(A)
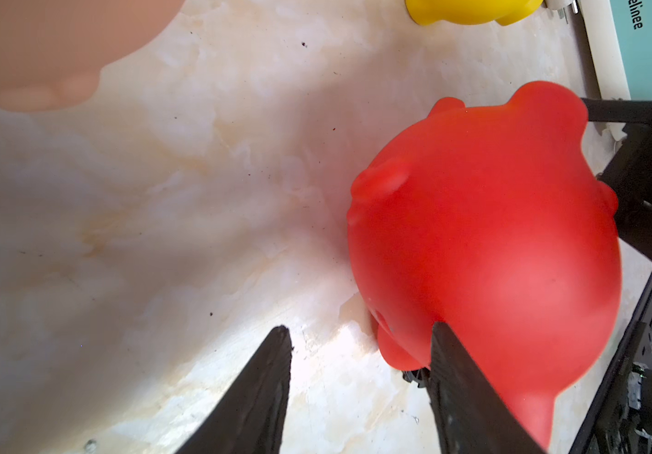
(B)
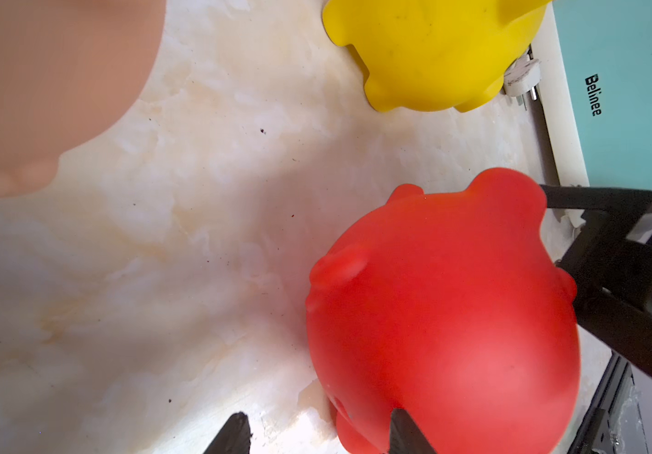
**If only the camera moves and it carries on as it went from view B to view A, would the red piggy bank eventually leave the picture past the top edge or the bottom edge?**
the top edge

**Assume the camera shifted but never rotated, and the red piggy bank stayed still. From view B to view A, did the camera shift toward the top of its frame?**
no

